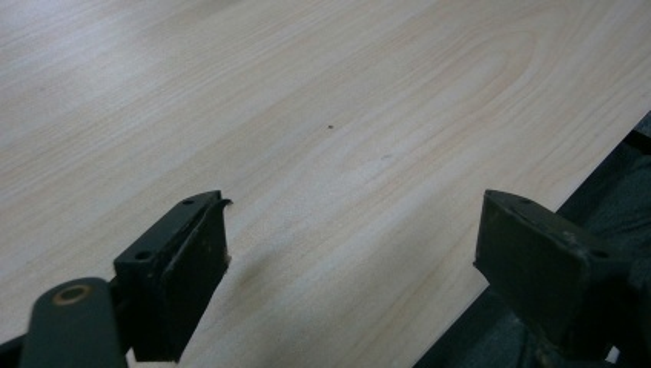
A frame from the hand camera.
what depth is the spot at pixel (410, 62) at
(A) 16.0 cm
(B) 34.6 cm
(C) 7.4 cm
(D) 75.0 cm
A
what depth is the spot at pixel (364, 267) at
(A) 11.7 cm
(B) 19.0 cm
A
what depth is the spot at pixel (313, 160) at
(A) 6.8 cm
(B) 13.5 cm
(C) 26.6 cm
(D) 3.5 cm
B
